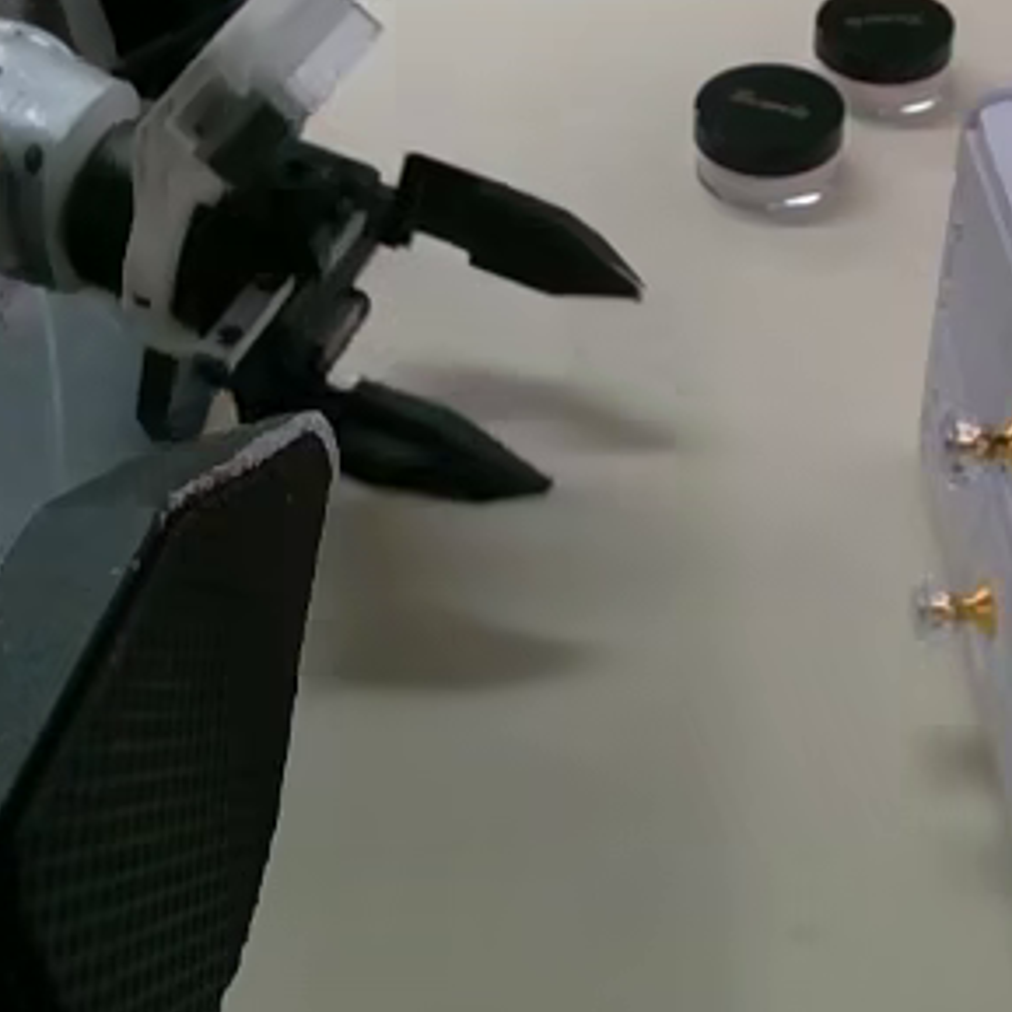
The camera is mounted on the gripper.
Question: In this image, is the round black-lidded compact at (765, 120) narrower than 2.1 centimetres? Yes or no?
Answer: no

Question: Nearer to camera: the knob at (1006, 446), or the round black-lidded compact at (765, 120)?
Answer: the knob

